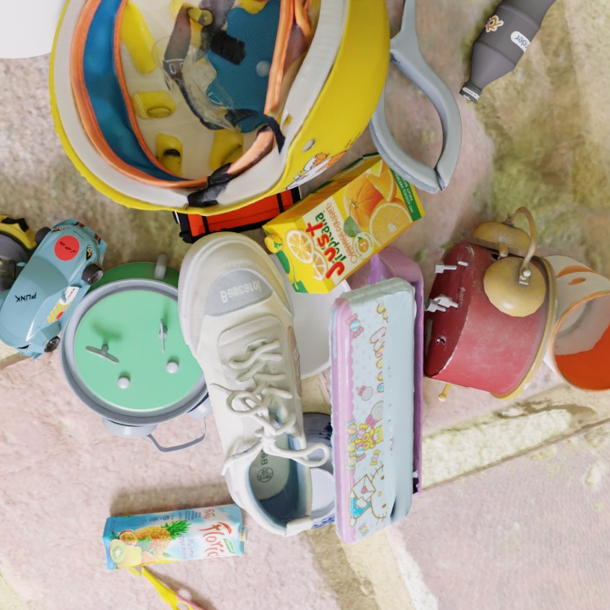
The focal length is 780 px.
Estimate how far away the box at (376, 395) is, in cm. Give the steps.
Opposite edges: (378, 253), (378, 531)
True size: about 22.0 cm
Size in pixels = 531 - 253 = 278 px
Depth = focal length * true size / size in pixels = 780 * 22.0 / 278 = 61.7 cm
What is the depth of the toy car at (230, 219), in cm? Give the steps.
Opposite edges: (176, 223), (301, 196)
True size: about 9.9 cm
Size in pixels = sqrt((301 - 176)^2 + (223 - 196)^2) = 128 px
Depth = focal length * true size / size in pixels = 780 * 9.9 / 128 = 60.3 cm
